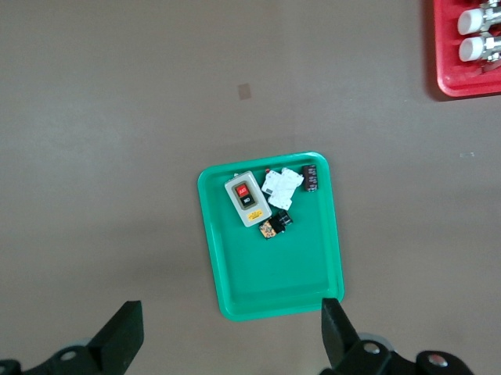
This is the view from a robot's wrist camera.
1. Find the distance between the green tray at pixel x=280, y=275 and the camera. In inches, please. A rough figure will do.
Approx. 26 in
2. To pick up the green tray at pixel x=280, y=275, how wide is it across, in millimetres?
Approx. 265 mm
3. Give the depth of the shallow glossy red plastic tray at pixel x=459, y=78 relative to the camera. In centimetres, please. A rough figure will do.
Approx. 61 cm
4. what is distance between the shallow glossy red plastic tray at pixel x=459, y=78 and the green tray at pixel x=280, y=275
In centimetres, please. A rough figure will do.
Approx. 55 cm
